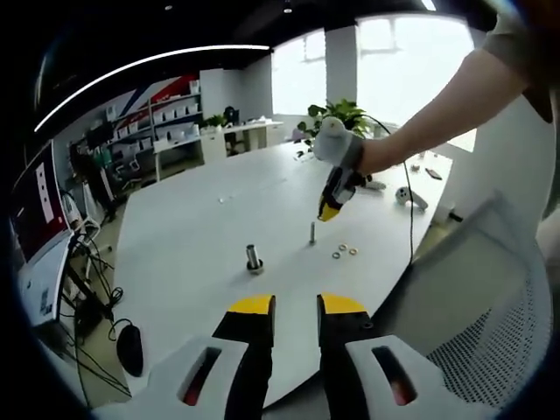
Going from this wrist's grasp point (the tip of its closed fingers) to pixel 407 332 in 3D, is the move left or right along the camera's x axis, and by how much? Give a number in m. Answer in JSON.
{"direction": "right", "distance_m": 0.200}

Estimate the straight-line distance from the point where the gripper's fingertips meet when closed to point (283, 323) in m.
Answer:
0.202

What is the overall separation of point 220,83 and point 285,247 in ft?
19.619

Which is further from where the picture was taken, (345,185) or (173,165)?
(173,165)

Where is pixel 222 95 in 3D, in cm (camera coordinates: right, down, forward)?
(-212.0, -355.8, 449.7)

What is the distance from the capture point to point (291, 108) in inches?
144.44

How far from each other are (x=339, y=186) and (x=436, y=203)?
56.0cm

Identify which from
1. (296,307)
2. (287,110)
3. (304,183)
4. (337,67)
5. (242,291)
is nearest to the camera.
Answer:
(296,307)

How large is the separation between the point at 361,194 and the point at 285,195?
0.281 metres

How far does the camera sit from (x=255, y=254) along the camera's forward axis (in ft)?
1.152

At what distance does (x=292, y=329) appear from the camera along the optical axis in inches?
10.41

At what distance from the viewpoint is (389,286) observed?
31.7cm

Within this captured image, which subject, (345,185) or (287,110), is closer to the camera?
(345,185)

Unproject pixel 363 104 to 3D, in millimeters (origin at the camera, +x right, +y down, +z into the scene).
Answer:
(1038, -1596, 2237)

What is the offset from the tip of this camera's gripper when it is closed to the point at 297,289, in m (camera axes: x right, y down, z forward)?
(0.013, 0.095, 0.211)

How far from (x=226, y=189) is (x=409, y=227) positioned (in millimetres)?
692

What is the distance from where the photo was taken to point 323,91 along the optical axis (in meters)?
2.925

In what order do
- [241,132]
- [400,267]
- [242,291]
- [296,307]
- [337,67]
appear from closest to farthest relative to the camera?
[296,307] < [242,291] < [400,267] < [337,67] < [241,132]

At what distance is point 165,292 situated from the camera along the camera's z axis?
0.311 metres

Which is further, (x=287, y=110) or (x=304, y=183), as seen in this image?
(x=287, y=110)

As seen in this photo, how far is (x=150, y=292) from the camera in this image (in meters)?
0.304

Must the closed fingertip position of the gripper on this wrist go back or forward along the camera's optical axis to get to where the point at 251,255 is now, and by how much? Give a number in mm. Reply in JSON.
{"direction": "forward", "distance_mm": 224}

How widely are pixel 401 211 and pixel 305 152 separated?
76.9 centimetres

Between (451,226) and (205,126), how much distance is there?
4253 millimetres

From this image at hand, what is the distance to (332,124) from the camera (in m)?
0.263

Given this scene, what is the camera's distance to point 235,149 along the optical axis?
4235mm

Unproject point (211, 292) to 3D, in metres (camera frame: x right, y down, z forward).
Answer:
(-0.165, 0.161, 0.326)
